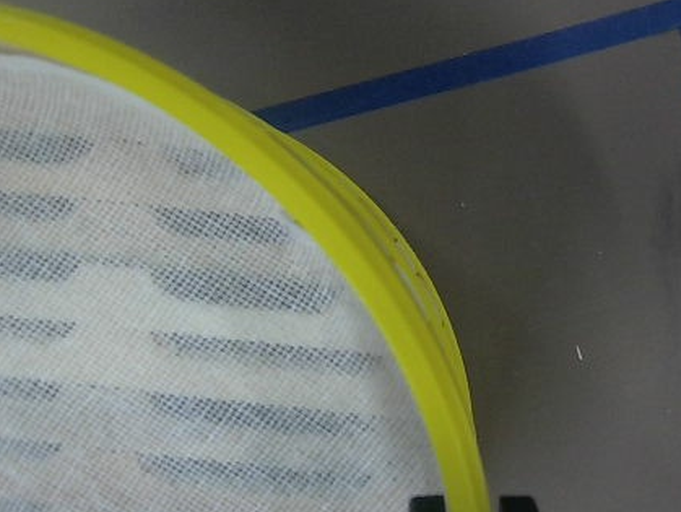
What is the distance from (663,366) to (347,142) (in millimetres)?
130

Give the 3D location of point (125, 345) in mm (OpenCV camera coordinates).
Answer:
(-48, 20, 174)

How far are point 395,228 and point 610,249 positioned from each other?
72 mm

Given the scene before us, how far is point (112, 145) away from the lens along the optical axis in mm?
165

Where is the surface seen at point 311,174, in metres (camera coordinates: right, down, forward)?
(-0.005, -0.014, 0.131)

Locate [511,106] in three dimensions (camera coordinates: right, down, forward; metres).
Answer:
(0.057, -0.050, 0.245)

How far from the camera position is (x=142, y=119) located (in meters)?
0.161

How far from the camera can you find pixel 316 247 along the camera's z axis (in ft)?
0.526

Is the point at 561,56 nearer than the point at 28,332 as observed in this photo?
No

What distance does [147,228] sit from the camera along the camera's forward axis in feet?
0.553

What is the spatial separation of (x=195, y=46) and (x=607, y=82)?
0.138 m

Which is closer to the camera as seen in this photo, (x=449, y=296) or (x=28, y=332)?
(x=28, y=332)

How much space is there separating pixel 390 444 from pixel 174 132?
8.1 cm

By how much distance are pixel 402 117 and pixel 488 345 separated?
0.082 meters

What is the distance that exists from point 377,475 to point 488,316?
97 millimetres

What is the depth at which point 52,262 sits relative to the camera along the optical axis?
0.571 ft

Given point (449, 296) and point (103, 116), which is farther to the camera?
point (449, 296)

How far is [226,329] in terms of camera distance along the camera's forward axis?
0.170 m

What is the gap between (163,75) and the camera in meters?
0.131

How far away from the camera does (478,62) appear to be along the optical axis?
246 millimetres

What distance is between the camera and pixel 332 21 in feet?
0.828
